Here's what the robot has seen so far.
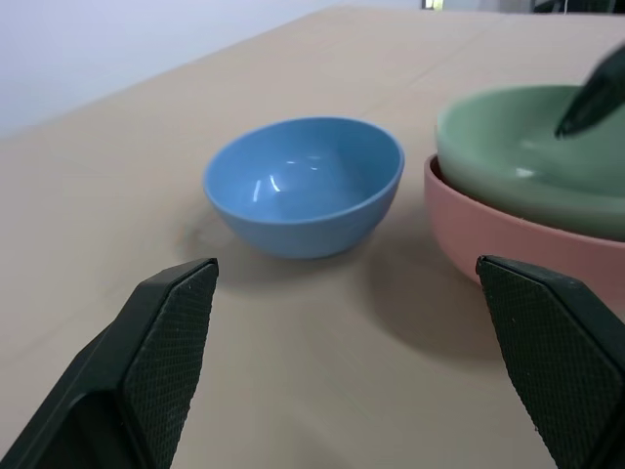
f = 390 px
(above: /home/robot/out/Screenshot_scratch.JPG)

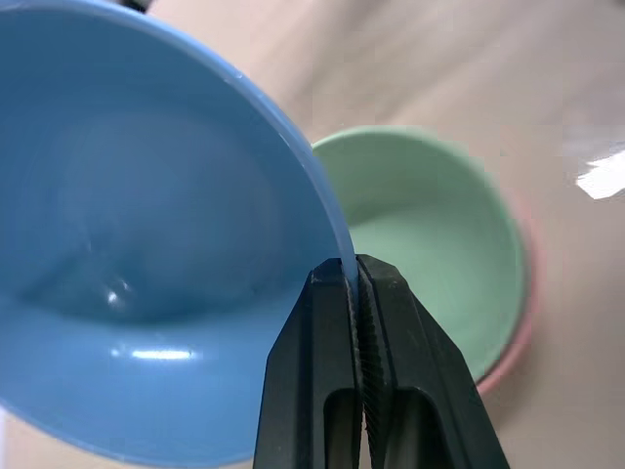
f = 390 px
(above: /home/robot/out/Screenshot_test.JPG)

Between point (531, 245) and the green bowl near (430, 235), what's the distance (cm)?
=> 5.2 centimeters
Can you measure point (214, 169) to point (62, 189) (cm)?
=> 5.8 centimeters
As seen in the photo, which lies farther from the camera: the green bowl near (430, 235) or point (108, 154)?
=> The green bowl near (430, 235)
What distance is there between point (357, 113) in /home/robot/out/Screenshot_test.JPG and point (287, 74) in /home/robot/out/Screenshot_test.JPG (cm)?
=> 9.7 centimeters
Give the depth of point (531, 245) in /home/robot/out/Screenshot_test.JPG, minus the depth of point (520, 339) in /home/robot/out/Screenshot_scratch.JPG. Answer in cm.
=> 11.1 centimeters
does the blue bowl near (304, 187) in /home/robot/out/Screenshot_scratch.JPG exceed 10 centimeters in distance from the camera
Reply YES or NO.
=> YES
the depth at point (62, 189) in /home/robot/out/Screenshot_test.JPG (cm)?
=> 13.0 centimeters
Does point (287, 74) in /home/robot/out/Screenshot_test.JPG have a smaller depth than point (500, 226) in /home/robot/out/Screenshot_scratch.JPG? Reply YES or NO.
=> NO
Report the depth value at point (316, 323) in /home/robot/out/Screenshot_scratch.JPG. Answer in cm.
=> 21.1 centimeters
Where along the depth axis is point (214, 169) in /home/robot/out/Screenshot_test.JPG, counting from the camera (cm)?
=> 11.5 centimeters
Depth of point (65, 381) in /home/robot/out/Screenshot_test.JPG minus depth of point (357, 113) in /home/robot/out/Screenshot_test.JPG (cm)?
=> -14.3 centimeters
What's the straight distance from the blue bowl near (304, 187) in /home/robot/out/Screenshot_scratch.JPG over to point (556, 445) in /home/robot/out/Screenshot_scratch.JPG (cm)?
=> 24.2 centimeters
